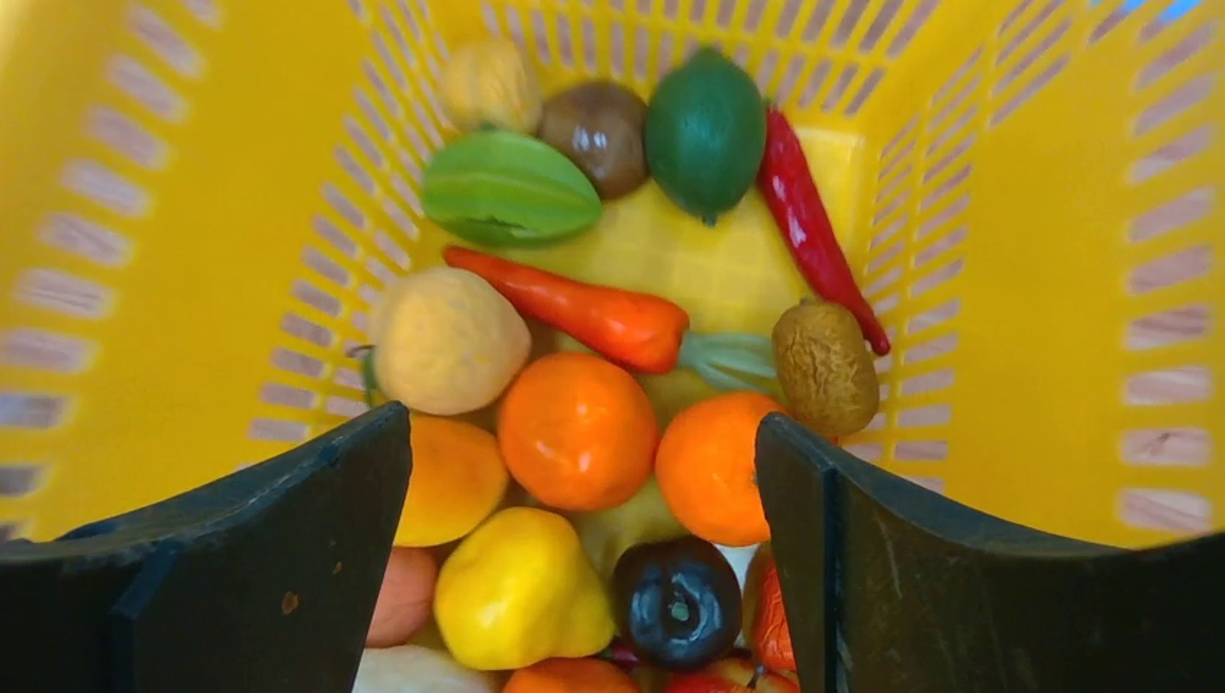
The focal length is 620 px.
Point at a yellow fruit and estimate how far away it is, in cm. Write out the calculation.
Pixel: (520, 585)
Endpoints: (433, 604), (596, 572)
Size in the image = √((596 - 433)² + (604 - 572)²) = 166 px
Physical size ≈ 7.6 cm
Depth = focal length × physical size / size in the image = 620 × 7.6 / 166 = 28.4 cm
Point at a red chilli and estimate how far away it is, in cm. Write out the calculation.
Pixel: (809, 224)
Endpoints: (789, 248), (832, 229)
Size in the image = √((832 - 789)² + (248 - 229)²) = 47 px
Physical size ≈ 2.6 cm
Depth = focal length × physical size / size in the image = 620 × 2.6 / 47 = 34.3 cm
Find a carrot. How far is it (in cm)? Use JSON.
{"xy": [571, 308], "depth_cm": 32.6}
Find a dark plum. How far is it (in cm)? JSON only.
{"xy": [676, 599], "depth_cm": 27.9}
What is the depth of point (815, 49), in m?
0.33
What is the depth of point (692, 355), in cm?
32.5
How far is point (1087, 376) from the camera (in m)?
0.19
